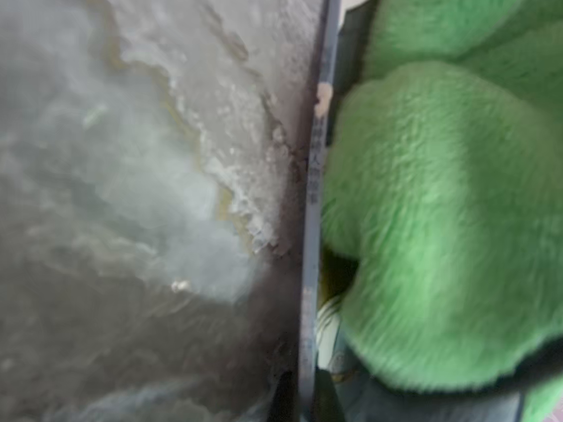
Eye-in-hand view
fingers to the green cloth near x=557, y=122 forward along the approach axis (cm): 0.6
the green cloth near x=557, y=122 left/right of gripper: right
